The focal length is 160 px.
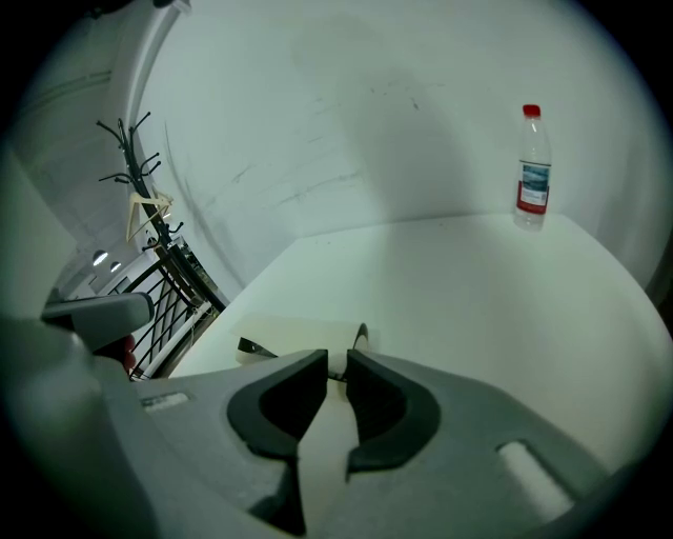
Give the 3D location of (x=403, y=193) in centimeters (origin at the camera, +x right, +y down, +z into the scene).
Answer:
(16.4, -18.2, 35.2)

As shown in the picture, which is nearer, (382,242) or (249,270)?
(382,242)

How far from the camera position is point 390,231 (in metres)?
0.372

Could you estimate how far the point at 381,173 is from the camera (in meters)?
0.346

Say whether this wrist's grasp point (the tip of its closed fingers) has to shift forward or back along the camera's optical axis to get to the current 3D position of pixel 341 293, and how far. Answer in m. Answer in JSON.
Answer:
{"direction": "forward", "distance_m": 0.149}

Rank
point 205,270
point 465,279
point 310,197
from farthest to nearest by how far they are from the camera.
point 205,270, point 310,197, point 465,279

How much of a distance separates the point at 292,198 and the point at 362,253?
0.310 meters

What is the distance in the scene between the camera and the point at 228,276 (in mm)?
1046

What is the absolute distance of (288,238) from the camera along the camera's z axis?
23.08 inches

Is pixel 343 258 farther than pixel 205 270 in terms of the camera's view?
No

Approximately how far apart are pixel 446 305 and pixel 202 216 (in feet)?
3.769

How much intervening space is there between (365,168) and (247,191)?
448mm

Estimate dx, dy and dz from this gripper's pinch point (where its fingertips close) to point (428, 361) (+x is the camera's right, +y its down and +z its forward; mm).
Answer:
(98, 41, 25)

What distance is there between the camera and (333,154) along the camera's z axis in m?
0.356

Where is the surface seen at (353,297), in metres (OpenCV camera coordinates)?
(0.026, 0.046, 0.238)

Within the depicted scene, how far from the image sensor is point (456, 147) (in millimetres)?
244

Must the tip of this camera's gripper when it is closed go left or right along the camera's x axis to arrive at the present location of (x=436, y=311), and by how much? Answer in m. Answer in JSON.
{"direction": "right", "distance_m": 0.129}

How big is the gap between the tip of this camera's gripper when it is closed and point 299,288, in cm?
20.8

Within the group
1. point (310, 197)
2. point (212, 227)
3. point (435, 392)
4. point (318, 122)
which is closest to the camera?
point (435, 392)

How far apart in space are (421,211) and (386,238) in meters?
0.125

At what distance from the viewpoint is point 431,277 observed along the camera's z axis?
21.4cm

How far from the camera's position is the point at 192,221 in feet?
2.726

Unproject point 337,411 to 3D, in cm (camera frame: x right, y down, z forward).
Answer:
(0.0, 13.4, 11.7)

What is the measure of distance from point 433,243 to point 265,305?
34.7 cm

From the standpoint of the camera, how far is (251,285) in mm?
381

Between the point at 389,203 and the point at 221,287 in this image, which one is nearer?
the point at 389,203

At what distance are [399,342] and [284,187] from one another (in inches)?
20.29
